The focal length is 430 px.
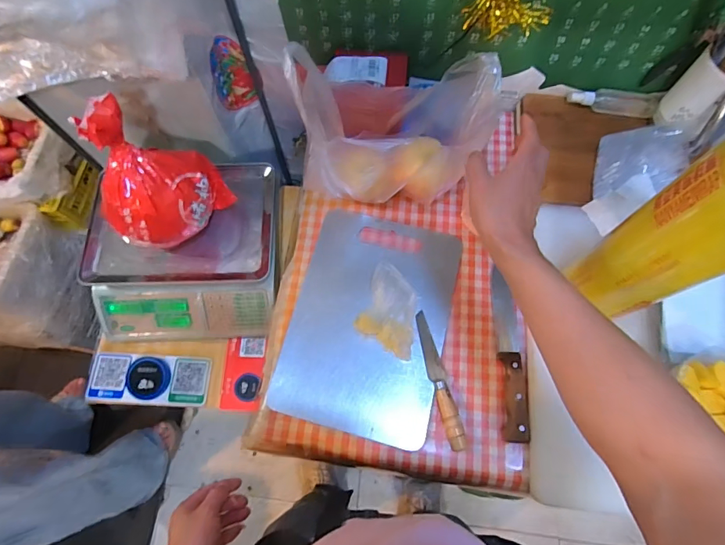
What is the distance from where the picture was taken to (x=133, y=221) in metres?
0.668

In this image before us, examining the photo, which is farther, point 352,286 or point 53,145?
point 53,145

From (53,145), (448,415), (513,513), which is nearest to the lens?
(448,415)

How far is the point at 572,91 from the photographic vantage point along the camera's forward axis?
30.10 inches

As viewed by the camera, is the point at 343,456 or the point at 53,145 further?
the point at 53,145

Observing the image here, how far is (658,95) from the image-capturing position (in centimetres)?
75.2

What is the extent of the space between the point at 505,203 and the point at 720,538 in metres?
0.289

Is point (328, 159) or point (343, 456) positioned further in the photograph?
point (343, 456)

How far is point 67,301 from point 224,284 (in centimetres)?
73.2

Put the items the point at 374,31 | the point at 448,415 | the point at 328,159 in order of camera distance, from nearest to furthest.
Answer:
the point at 328,159, the point at 448,415, the point at 374,31

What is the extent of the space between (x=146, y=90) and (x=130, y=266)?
316mm

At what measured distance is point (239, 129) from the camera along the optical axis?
925 millimetres

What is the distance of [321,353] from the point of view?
66.9 cm

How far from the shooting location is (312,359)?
666 millimetres

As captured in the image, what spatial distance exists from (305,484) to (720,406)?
43.53 inches

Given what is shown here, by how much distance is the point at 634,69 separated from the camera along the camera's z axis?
0.721m

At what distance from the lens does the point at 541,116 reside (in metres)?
0.768

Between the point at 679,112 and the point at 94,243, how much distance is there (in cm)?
102.8

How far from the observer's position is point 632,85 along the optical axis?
0.746 metres

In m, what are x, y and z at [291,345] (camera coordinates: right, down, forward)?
(-0.109, 0.111, 0.674)

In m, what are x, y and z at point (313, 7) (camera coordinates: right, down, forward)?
(-0.078, -0.417, 0.664)

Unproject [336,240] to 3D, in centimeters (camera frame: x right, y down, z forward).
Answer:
(-4.4, -5.4, 72.5)

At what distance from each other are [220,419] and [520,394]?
1144mm
